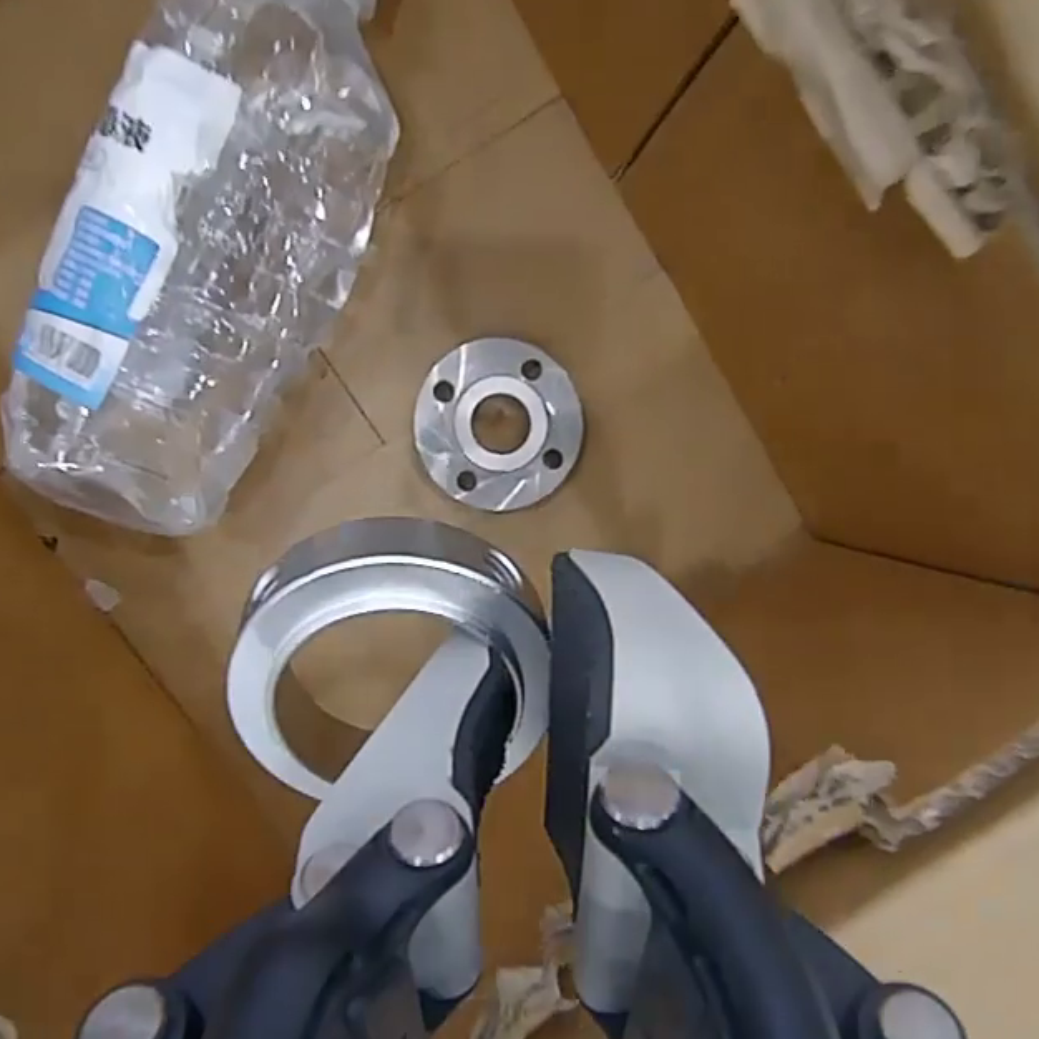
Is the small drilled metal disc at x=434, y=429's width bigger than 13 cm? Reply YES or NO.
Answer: NO.
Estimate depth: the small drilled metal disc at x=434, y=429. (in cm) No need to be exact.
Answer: 27 cm.
